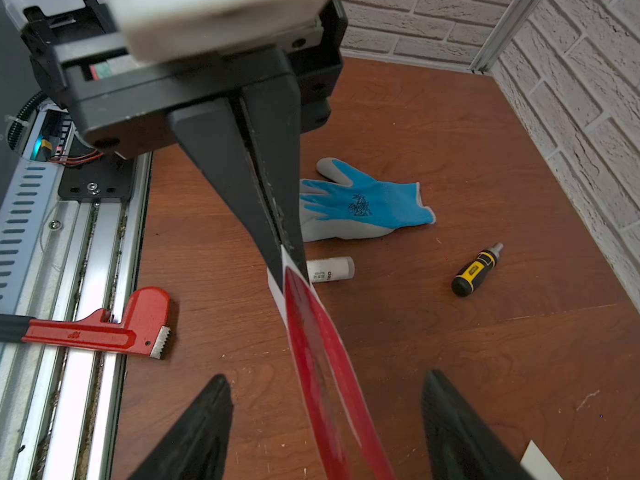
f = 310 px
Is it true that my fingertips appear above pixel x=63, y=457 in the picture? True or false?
true
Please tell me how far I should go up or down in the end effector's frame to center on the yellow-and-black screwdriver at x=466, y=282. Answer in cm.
down 16.9
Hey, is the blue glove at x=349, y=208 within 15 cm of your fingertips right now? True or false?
false
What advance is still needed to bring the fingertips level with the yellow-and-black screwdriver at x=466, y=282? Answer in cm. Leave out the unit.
25.5
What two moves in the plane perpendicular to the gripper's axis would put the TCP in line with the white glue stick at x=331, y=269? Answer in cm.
right 0.9, down 13.3
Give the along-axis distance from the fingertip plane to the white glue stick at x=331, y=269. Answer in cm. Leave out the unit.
23.5
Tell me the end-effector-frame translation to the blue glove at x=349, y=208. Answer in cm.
right 3.6, down 10.2, forward 32.4
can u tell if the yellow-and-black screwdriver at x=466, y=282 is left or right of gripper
right
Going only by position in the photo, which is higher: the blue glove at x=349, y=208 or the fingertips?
the blue glove at x=349, y=208
